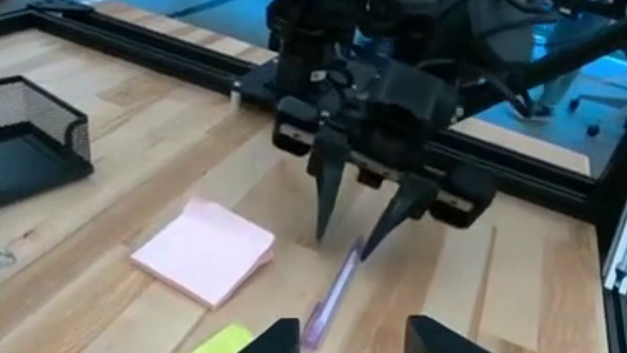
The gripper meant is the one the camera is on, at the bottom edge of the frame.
How far is the pink-purple pen at (313, 333) laterally from where the fingertips are?
That's 0.7 cm left.
Tell me the distance from the camera to the pink-purple pen at (313, 333).
The camera is 36.1 cm from the pink-purple pen at (313, 333).
